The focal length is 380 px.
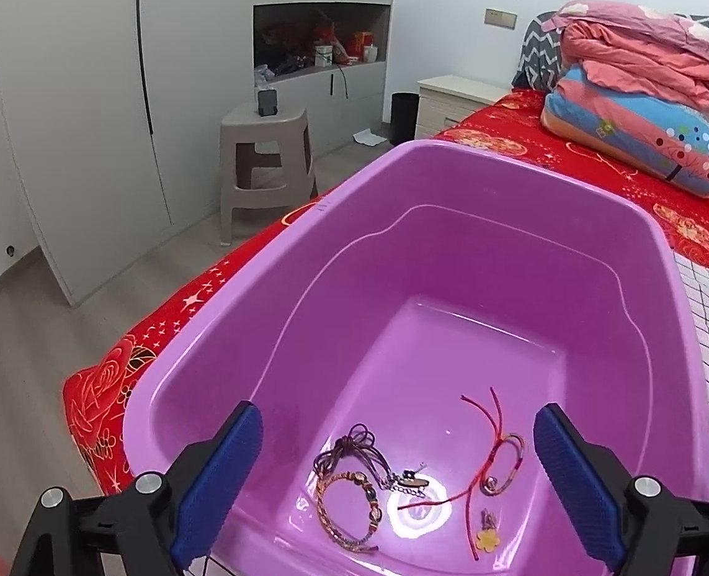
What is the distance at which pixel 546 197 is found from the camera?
1.028 feet

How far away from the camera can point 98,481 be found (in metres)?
0.331

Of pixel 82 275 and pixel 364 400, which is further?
pixel 82 275

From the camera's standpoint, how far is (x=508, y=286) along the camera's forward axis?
379 millimetres

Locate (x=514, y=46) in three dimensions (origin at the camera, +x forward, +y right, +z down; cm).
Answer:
(157.9, 79.3, -128.6)

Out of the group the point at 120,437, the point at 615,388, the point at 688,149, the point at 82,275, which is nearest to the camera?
the point at 615,388

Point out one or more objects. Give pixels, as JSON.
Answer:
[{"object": "red string bracelet", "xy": [495, 447]}, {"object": "braided bracelet", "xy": [348, 509]}]

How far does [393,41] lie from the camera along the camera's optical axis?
195.4cm

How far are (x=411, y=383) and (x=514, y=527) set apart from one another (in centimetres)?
16.8

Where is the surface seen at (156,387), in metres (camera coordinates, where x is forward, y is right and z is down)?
(0.142, -0.085, 0.040)

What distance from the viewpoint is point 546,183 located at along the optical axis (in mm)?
307

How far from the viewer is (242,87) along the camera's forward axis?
1365 millimetres

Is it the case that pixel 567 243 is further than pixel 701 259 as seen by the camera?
No

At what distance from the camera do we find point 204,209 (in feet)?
4.932

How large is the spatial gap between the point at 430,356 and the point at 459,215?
0.147 m

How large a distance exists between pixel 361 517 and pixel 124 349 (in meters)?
0.323

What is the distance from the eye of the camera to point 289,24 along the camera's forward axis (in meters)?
1.712

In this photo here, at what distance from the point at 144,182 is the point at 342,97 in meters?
1.181
